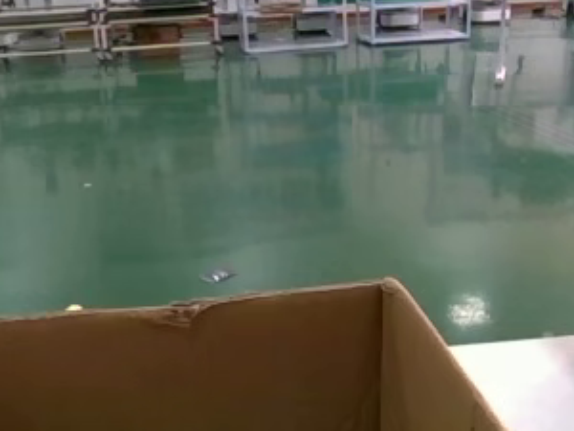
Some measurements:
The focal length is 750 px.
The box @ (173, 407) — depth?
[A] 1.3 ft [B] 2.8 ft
[A]

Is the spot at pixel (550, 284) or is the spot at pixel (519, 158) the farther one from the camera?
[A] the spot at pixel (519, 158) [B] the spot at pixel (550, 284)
[A]

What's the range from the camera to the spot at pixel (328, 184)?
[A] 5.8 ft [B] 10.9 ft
[B]

